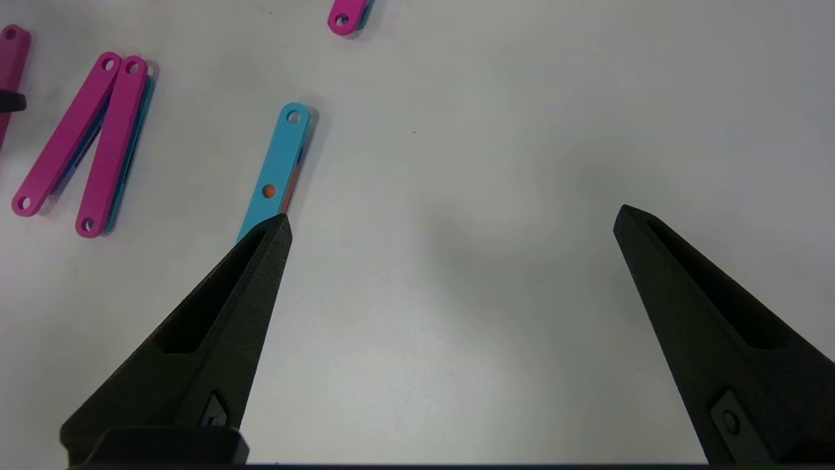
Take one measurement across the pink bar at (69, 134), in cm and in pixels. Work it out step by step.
Physical size ~ 12.8 cm
Edges: (20, 215), (117, 55)
Size in the image = sqrt((117 - 20)**2 + (215 - 55)**2) = 187 px
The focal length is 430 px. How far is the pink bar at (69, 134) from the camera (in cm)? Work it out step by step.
Depth = focal length * physical size / size in the image = 430 * 12.8 / 187 = 29.4 cm
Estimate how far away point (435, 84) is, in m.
0.27
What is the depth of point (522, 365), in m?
0.24
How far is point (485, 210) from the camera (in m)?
0.26
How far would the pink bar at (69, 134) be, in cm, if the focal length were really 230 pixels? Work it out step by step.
Depth = focal length * physical size / size in the image = 230 * 12.8 / 187 = 15.7 cm
